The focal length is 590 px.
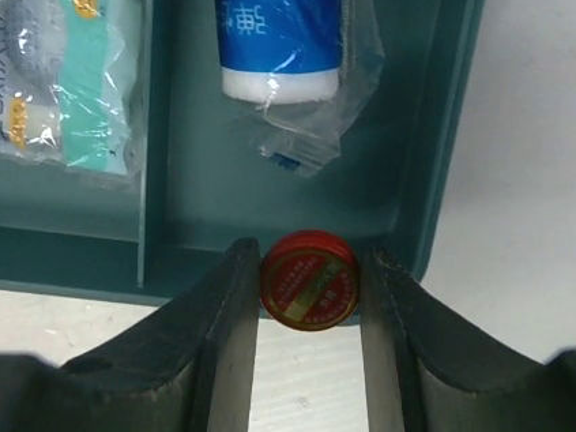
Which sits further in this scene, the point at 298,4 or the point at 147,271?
the point at 147,271

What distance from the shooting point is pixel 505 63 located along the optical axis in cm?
16.6

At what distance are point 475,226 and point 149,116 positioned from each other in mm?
106

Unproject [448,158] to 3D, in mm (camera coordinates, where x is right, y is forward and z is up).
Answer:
(41, 148, 15)

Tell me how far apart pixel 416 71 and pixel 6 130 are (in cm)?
11.4

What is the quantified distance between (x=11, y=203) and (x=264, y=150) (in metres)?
0.088

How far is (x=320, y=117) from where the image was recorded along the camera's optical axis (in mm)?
141

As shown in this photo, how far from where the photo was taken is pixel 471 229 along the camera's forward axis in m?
0.188

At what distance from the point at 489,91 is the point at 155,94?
0.095 m

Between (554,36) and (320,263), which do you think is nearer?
(320,263)

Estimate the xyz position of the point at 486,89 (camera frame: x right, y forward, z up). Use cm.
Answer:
(5.9, 16.9, 3.7)

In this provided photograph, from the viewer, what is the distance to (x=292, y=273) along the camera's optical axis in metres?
0.142

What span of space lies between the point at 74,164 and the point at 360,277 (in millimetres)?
85

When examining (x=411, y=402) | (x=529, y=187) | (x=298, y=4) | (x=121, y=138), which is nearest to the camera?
(x=411, y=402)

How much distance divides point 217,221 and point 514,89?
98 mm

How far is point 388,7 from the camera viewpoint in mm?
159

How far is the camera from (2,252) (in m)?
0.179

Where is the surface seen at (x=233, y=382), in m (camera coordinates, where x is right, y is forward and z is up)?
(-0.008, 0.091, -0.025)

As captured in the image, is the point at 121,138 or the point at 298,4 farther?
the point at 121,138

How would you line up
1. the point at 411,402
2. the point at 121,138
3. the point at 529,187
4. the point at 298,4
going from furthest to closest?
1. the point at 529,187
2. the point at 121,138
3. the point at 298,4
4. the point at 411,402

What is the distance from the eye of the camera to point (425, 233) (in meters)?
0.158

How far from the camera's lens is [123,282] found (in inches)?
6.78

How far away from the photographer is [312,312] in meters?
0.145
